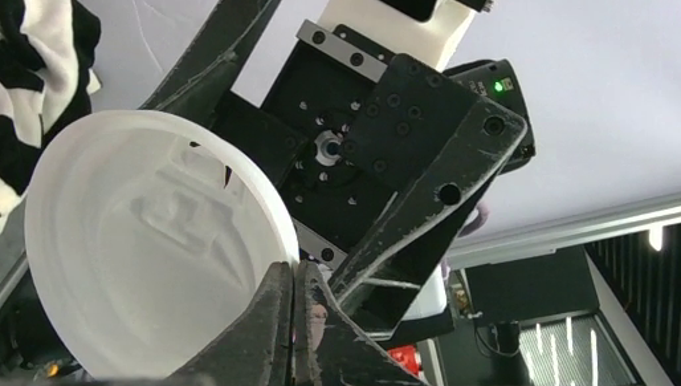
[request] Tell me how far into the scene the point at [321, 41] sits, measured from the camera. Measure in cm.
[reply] 25.5 centimetres
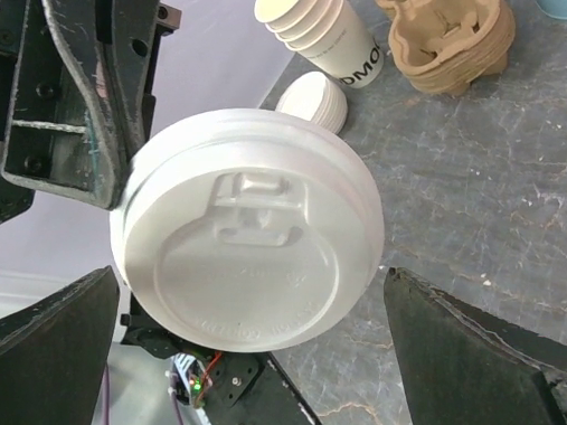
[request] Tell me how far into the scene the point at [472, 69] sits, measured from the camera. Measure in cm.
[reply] 46.9 centimetres
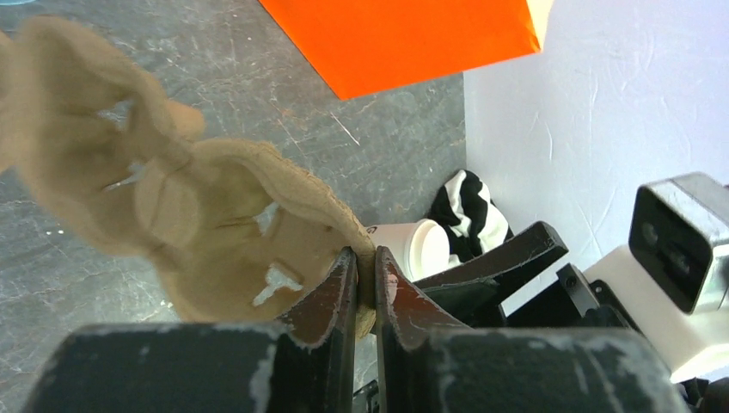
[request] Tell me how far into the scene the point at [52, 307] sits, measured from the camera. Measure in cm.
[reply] 29.0 centimetres
